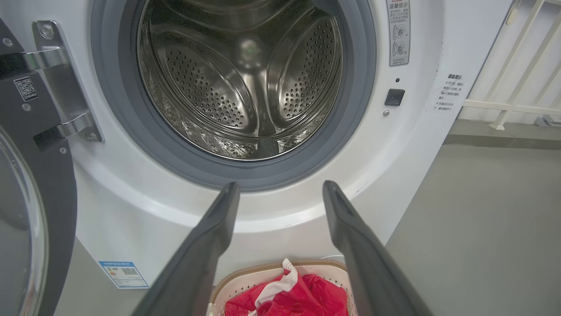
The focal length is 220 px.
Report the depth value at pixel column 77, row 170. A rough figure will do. Roughly 28 cm
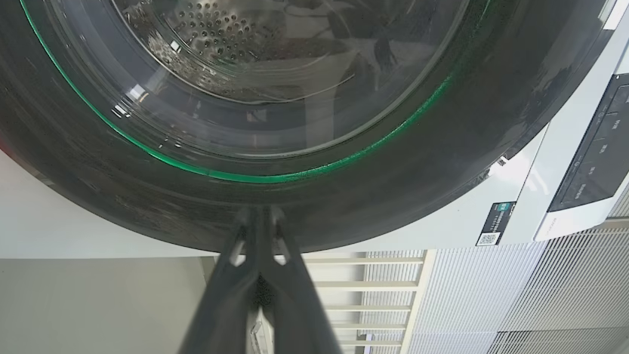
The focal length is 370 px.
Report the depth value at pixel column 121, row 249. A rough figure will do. Roughly 39 cm
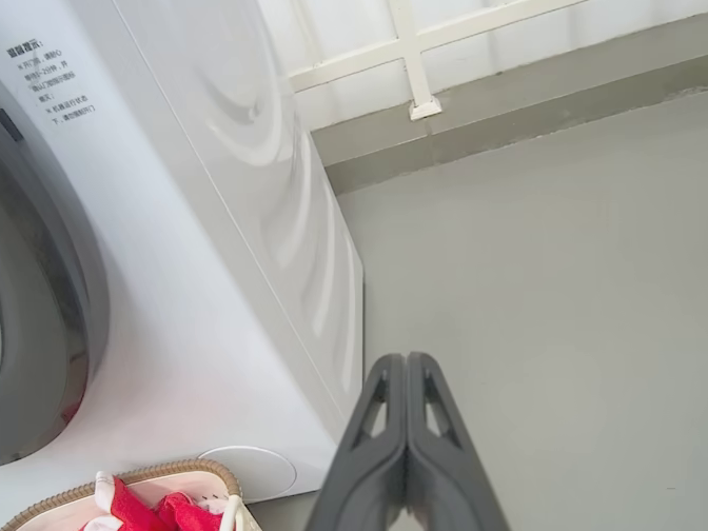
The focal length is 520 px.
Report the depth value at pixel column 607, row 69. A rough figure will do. Roughly 107 cm
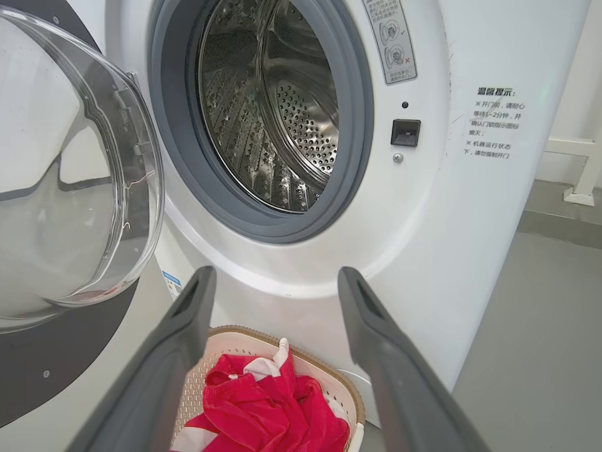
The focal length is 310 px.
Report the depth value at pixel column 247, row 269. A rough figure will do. Roughly 50 cm
